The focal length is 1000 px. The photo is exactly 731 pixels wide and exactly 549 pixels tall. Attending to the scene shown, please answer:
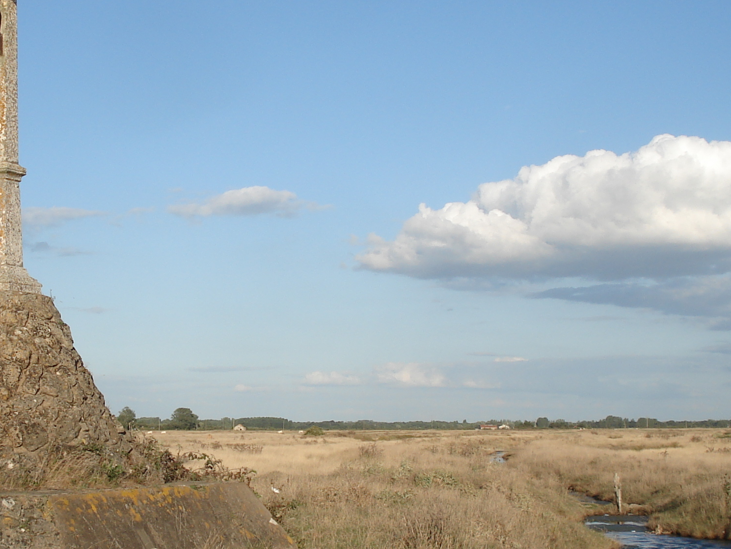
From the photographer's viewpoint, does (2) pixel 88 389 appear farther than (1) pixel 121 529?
Yes

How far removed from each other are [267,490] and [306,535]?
2679mm

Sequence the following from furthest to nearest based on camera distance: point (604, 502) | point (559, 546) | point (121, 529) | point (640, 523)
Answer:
point (604, 502) → point (640, 523) → point (559, 546) → point (121, 529)

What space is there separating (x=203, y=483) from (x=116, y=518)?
1.91 meters

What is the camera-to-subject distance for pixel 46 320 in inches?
387

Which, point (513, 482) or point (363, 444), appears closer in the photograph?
point (513, 482)

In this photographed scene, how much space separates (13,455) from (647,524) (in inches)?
750

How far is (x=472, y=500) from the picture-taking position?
56.0ft

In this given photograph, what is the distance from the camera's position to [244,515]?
10033mm

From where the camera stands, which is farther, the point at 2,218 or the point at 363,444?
the point at 363,444

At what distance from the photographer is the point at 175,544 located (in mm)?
8644

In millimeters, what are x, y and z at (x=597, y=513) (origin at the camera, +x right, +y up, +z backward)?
(6031, -6282, -26787)

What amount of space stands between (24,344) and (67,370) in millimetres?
506

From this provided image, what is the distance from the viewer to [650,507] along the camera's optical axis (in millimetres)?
27916

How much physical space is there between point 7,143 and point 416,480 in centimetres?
1281

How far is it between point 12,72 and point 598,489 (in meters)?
27.9

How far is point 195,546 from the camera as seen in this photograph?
8876 mm

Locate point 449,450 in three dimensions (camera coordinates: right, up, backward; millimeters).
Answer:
(3957, -8423, -48162)

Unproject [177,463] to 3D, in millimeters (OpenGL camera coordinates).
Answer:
(-2068, -2084, -10834)

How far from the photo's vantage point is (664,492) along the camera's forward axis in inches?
1179

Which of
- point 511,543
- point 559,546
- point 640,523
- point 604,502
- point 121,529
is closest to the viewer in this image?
point 121,529

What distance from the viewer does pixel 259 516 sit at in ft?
33.9

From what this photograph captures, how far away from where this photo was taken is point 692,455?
46.5m
